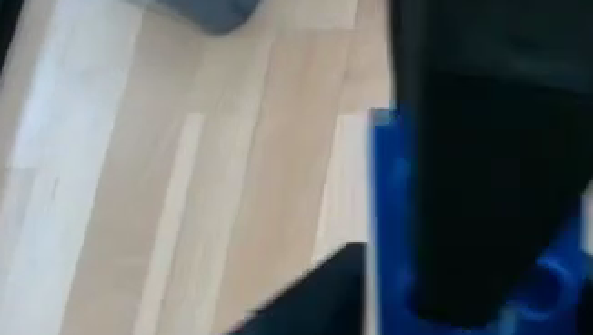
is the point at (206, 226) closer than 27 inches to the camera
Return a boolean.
True

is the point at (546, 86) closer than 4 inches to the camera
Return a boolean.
True

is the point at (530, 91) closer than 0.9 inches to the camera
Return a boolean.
False

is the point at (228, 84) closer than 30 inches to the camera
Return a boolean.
True

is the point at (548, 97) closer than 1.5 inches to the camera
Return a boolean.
False

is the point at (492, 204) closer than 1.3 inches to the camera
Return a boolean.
False

